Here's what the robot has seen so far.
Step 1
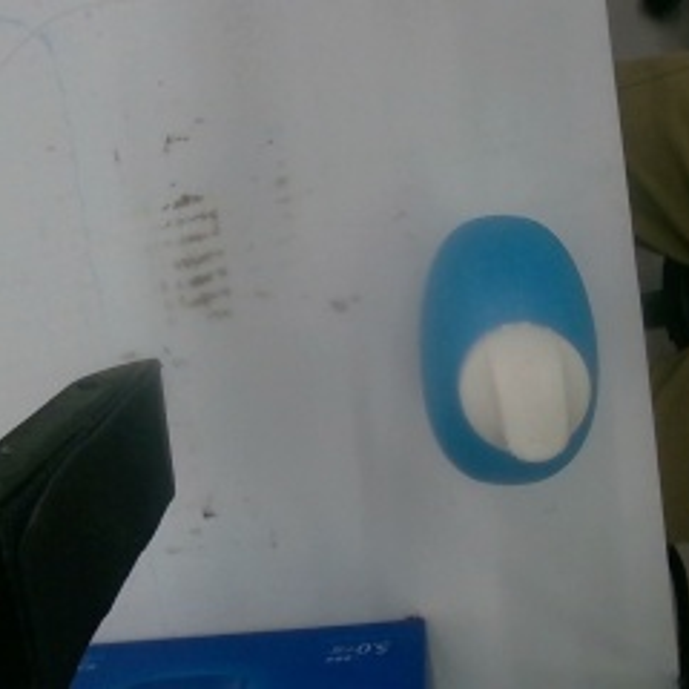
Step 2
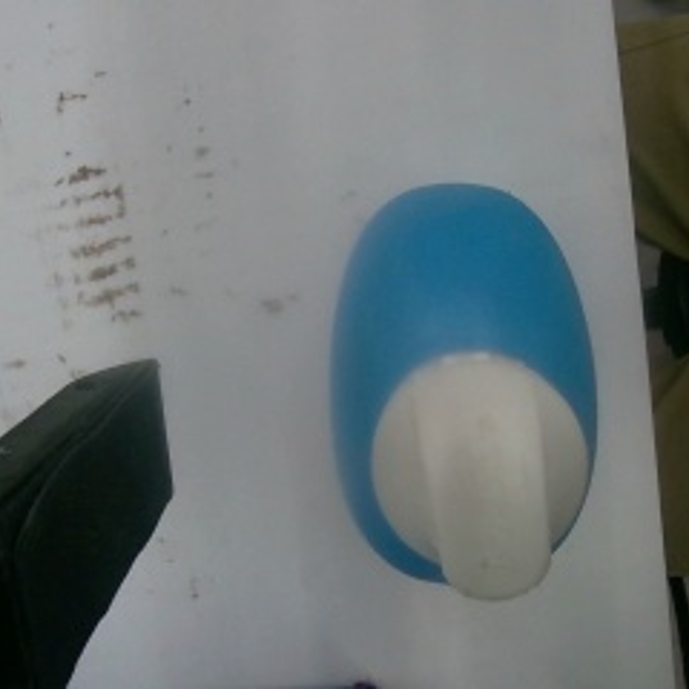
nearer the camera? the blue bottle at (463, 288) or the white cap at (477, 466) It's the white cap.
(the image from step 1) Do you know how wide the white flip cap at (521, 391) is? That'd be about 32 mm.
